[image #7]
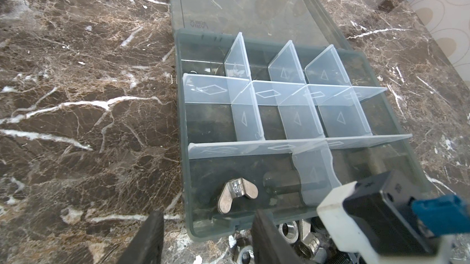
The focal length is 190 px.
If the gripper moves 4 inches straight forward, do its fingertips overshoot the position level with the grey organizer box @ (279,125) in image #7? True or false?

False

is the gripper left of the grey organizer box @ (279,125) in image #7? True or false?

True

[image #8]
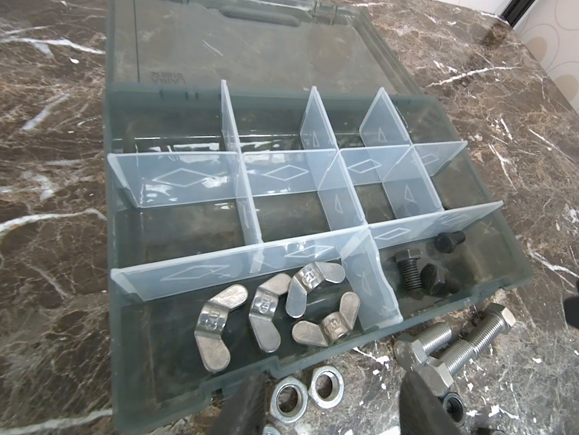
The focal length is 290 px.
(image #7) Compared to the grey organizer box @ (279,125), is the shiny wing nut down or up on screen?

Down

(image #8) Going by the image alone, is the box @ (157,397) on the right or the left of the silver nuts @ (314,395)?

Left

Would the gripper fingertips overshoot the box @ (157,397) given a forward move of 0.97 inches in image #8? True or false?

False

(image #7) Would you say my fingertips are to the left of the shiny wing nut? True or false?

True

